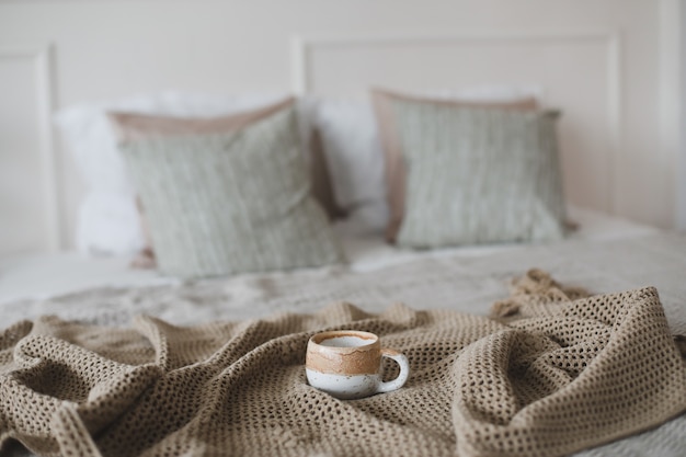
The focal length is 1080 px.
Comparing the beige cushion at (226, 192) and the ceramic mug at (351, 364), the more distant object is the beige cushion.
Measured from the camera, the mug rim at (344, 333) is 1.32 m away.
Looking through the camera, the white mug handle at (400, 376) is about 1.30 m away.
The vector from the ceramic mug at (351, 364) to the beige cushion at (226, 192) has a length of 0.89 m.
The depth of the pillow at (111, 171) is 2.37 m.
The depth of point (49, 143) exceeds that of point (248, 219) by 0.60 m.
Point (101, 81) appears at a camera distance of 2.70 m.
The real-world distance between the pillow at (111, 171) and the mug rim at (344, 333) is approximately 1.20 m.
